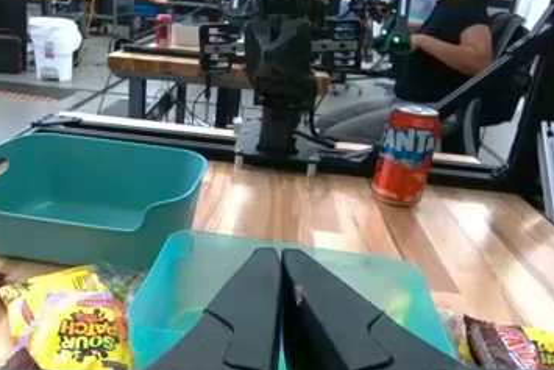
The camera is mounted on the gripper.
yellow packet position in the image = (74, 331)
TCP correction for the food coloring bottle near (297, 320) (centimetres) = No food coloring bottle in this image.
